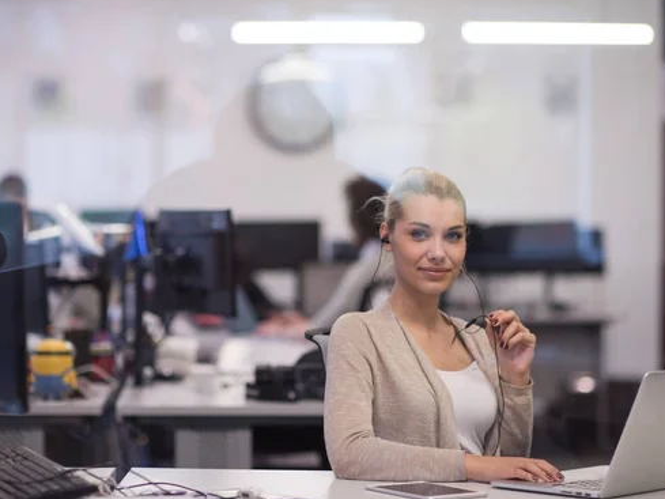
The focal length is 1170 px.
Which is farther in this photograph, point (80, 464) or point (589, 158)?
point (589, 158)

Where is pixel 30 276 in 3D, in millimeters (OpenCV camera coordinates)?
(-902, 81, 3476)

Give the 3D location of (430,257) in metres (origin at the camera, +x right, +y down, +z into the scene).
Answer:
(0.20, 0.02, 2.43)

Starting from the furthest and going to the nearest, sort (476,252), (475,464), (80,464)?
1. (476,252)
2. (80,464)
3. (475,464)

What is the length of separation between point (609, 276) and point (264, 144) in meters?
2.32

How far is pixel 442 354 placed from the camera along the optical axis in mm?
2509

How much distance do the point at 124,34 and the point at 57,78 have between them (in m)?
0.50

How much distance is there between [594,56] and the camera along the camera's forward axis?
7.28 metres

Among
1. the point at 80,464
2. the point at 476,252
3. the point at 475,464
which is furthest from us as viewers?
the point at 476,252

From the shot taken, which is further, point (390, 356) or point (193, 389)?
point (193, 389)

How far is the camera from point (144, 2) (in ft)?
23.6

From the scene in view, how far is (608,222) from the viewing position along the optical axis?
24.0 ft

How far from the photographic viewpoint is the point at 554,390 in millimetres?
7237

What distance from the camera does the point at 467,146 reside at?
24.0 feet

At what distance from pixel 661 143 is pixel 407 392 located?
5344 millimetres

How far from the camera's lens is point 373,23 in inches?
286

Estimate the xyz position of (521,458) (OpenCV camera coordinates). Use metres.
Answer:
(0.36, 0.40, 2.22)

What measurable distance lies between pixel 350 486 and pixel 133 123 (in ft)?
17.4

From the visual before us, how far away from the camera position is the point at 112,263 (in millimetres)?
4902

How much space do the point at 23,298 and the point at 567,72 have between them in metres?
5.61

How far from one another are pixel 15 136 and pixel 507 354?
5.45 m

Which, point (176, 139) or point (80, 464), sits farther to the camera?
point (176, 139)

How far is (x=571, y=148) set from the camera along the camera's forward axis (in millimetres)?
7338
